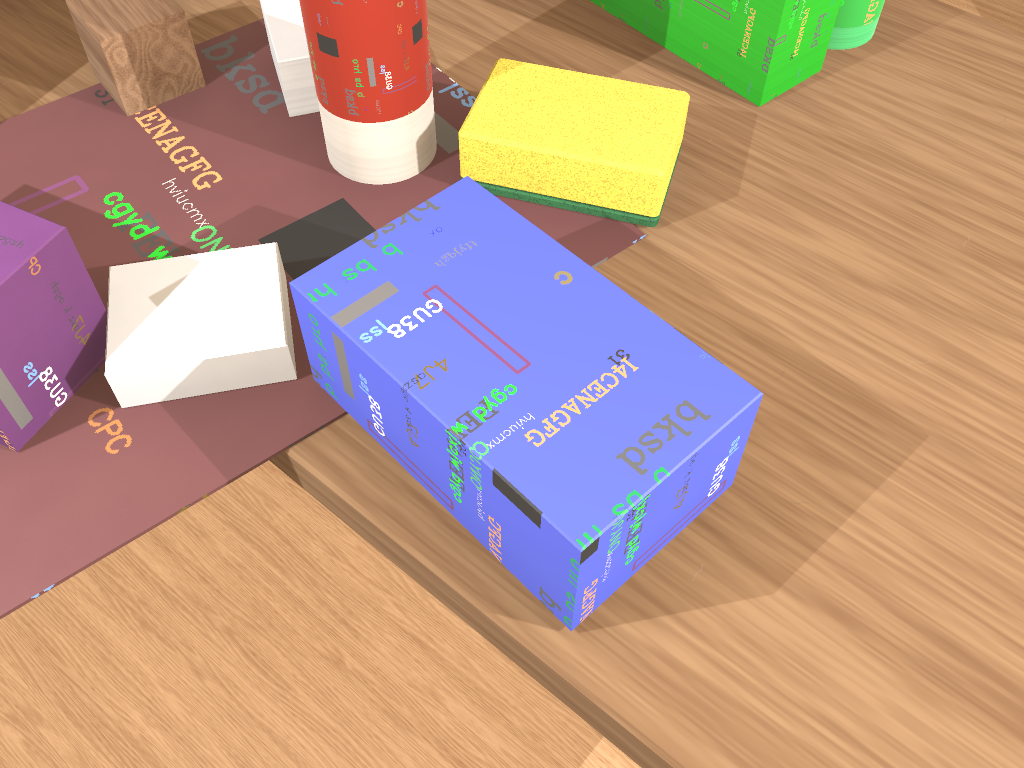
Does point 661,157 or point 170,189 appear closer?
point 661,157

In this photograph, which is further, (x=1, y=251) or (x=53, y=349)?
(x=53, y=349)

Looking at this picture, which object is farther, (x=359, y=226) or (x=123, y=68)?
(x=123, y=68)

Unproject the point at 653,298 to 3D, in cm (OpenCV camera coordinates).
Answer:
(6.9, -4.2, 47.6)

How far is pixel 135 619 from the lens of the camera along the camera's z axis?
1135 mm

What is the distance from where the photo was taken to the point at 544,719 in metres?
1.067

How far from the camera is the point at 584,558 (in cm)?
32.5

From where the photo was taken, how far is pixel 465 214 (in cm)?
41.4

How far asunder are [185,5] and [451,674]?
750 mm

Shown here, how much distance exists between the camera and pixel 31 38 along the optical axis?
606mm

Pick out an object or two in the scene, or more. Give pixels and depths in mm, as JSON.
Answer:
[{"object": "sponge", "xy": [574, 141], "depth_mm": 487}]

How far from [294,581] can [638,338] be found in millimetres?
887

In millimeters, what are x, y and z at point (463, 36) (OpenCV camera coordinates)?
(-30, -216, 609)

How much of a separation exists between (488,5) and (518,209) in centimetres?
19.5

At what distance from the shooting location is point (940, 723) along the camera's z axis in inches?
13.81

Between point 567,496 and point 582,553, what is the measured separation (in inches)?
0.81

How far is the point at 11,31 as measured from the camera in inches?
24.05

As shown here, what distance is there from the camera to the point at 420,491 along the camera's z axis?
0.409m
